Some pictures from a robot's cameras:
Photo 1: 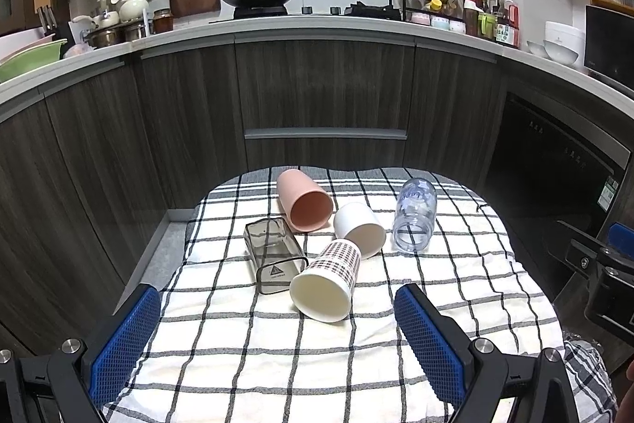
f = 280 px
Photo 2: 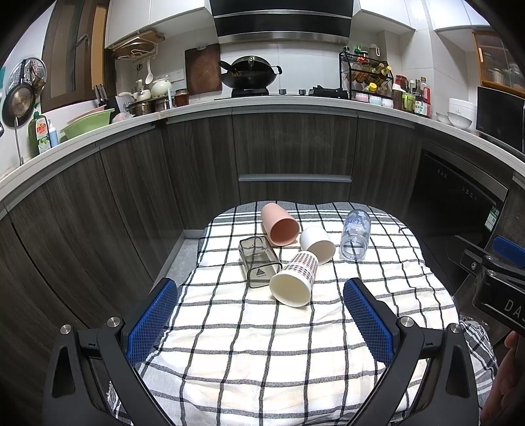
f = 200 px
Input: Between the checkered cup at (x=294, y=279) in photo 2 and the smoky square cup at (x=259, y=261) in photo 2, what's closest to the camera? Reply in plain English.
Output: Comparing the checkered cup at (x=294, y=279) in photo 2 with the smoky square cup at (x=259, y=261) in photo 2, the nearer to the camera is the checkered cup.
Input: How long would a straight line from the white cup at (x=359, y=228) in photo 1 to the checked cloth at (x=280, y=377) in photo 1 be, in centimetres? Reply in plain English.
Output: The distance from the white cup at (x=359, y=228) in photo 1 to the checked cloth at (x=280, y=377) in photo 1 is 21.4 cm.
